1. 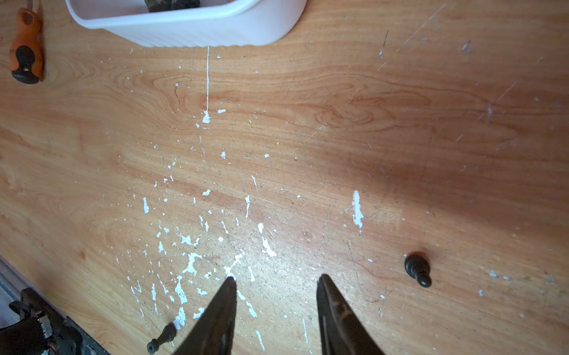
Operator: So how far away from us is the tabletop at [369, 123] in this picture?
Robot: 6.2 in.
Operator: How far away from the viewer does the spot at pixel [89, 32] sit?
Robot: 11.6 in.
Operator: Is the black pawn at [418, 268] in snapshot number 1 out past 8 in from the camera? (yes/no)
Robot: No.
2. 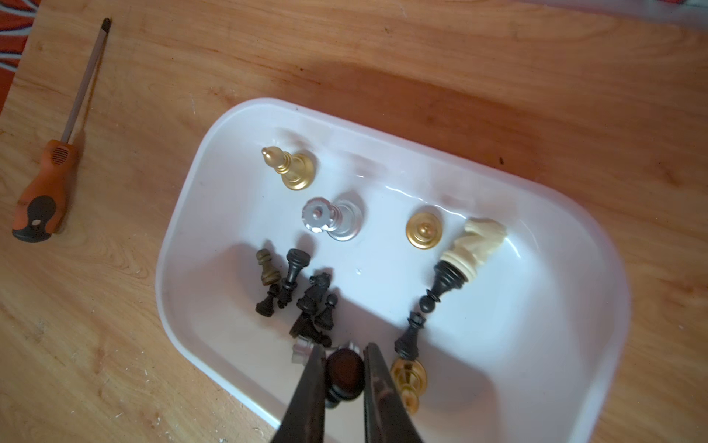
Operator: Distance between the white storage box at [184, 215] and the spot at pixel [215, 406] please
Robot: 6.7 in.
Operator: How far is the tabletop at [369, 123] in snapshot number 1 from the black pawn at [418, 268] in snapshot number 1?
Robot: 4.1 in.
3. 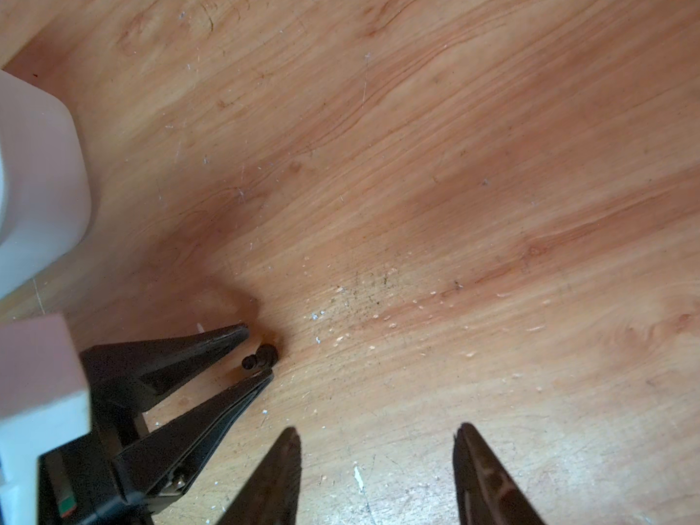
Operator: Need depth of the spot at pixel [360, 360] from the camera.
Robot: 8.2 in.
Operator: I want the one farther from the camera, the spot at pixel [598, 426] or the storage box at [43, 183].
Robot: The storage box at [43, 183].
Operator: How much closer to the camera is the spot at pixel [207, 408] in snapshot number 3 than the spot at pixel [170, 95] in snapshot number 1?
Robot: 1.8 in.
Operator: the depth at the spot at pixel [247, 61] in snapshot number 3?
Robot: 10.0 in.
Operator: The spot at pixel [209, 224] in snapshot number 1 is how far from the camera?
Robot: 8.7 in.
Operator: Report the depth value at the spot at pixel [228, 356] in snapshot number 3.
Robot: 9.8 in.
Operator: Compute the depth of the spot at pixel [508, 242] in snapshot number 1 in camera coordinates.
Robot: 5.1 in.
